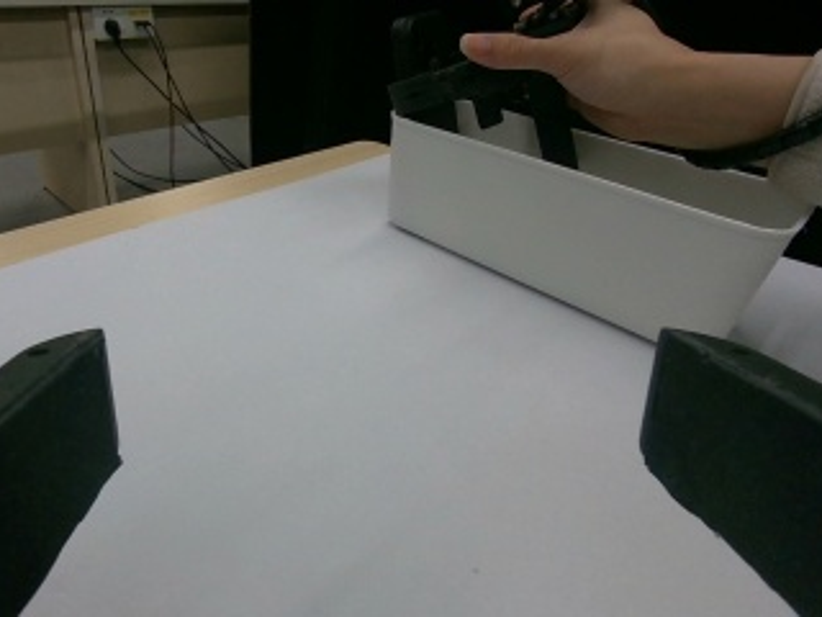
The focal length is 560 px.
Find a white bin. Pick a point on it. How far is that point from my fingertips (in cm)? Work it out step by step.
Where the fingertips would meet: pixel (381, 346), depth ≈ 11.4 cm
White bin: pixel (646, 237), depth ≈ 33.7 cm
Forward = object depth − fingertip depth = 33.7 − 11.4 = 22.3 cm
Right of the fingertips ≈ 18.0 cm
Down from the fingertips ≈ -5.1 cm
Total distance = √(forward² + right² + down²) = √(22.3² + 18.0² + (-5.1)²) = 29.1 cm
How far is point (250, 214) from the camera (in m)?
0.49
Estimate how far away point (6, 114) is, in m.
1.46
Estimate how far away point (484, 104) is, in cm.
40.8
